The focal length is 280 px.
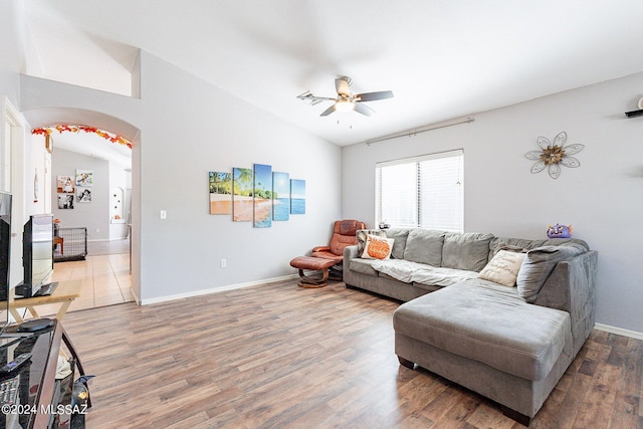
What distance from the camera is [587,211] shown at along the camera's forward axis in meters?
3.04

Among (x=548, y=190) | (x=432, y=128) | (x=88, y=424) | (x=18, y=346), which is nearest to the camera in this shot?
(x=18, y=346)

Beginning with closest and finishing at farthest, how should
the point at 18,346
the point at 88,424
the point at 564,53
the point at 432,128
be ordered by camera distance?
the point at 18,346 → the point at 88,424 → the point at 564,53 → the point at 432,128

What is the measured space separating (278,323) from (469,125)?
3.65 metres

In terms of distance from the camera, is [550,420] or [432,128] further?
[432,128]

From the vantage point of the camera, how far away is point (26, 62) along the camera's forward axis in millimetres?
3256

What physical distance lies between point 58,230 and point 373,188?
311 inches

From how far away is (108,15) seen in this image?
120 inches

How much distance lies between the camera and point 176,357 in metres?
2.40

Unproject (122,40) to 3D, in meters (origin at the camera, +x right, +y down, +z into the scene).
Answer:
(-2.43, -2.12, 3.46)

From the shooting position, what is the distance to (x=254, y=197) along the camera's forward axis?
15.2 ft

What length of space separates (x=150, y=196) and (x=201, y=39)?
6.59 feet

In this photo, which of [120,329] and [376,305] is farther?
[376,305]

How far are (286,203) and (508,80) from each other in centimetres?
352

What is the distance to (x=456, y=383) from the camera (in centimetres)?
200

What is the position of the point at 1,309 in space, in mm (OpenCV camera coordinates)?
(-1519, 453, 1348)

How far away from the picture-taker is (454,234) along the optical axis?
399cm

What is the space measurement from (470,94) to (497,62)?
25.6 inches

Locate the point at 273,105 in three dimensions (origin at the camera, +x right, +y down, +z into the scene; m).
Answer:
(-0.76, -1.73, 4.54)

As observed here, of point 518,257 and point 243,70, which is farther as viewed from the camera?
point 243,70

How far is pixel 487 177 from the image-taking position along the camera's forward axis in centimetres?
383

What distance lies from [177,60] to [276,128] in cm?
170

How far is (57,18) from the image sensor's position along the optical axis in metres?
3.19
